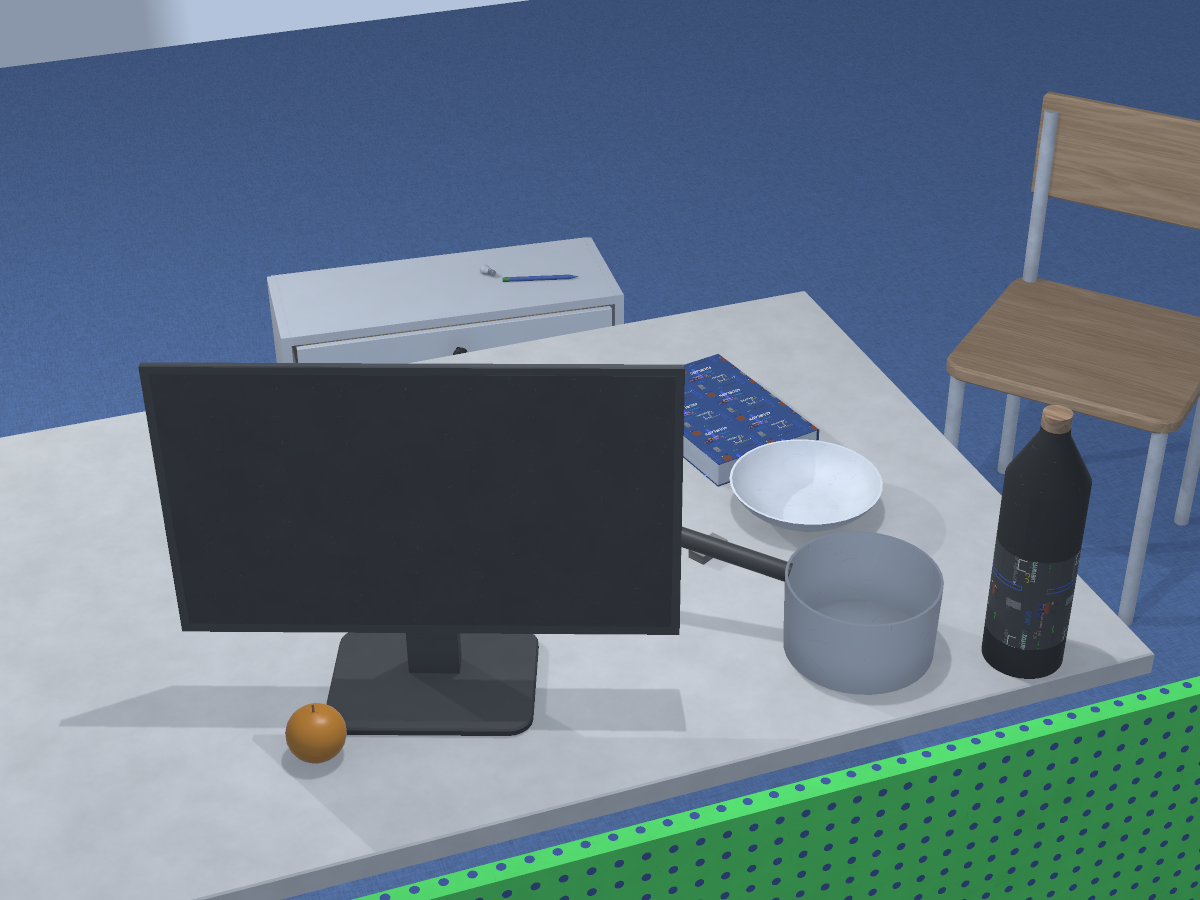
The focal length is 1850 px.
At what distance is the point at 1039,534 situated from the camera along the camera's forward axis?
189.3 centimetres

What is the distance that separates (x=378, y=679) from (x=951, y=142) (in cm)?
382.0

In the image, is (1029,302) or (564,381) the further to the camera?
(1029,302)

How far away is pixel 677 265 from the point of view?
476.3 cm

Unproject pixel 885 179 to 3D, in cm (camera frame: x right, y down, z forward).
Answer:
(80.2, -76.0, 519.3)

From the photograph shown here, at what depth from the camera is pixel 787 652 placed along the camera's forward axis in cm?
202.3

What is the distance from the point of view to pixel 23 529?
7.359ft

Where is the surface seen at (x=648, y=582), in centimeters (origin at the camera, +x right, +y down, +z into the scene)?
(5.0, 13.7, 191.0)

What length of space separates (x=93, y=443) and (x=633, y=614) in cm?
85.7

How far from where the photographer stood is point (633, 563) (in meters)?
1.897

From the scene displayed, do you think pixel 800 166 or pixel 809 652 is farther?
pixel 800 166

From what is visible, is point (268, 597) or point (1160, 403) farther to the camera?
point (1160, 403)

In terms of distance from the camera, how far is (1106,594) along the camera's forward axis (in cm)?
358.8

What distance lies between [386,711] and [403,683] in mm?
47

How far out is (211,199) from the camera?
16.785ft

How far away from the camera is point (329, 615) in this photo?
194.2cm

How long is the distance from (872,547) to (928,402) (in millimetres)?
2177
